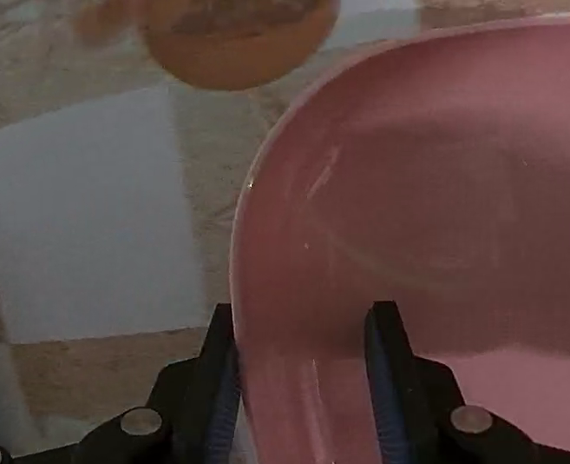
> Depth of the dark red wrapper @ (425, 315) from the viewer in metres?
I don't see a dark red wrapper.
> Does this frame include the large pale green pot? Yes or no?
no
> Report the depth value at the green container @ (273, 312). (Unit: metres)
I don't see a green container.
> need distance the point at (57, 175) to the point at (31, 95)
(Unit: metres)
0.025 m or so.
